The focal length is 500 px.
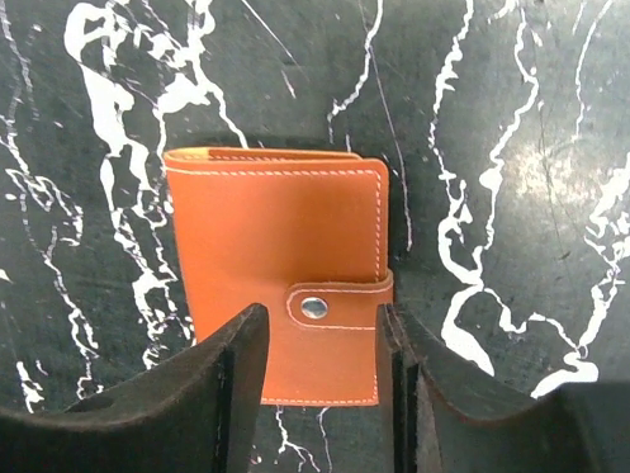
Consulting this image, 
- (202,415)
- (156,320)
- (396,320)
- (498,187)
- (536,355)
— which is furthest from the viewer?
(156,320)

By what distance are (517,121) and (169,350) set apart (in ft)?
0.584

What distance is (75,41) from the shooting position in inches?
7.17

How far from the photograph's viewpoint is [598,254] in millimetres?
170

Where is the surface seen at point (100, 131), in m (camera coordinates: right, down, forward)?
(-0.081, -0.040, 0.195)

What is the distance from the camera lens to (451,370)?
0.089 metres

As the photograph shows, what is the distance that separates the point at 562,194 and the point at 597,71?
0.040 m

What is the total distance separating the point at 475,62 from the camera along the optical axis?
15.5 centimetres

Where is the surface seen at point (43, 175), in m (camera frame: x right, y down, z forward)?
(-0.109, -0.024, 0.209)

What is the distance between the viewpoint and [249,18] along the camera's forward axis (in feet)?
0.542

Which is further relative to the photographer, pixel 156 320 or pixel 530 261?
pixel 156 320

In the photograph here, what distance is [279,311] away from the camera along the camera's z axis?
0.614ft

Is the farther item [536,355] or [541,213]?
[536,355]

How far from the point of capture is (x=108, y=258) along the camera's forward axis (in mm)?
219

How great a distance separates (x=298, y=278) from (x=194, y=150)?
0.059 meters

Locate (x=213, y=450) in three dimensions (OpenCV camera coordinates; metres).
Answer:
(-0.016, 0.034, 0.079)

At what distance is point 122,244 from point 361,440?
0.460ft

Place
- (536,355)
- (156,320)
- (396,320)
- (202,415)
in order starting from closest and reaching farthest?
(202,415)
(396,320)
(536,355)
(156,320)

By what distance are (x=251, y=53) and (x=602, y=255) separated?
0.460ft

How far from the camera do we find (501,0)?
0.146m

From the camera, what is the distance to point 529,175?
0.165m

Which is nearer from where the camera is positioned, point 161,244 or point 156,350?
point 161,244
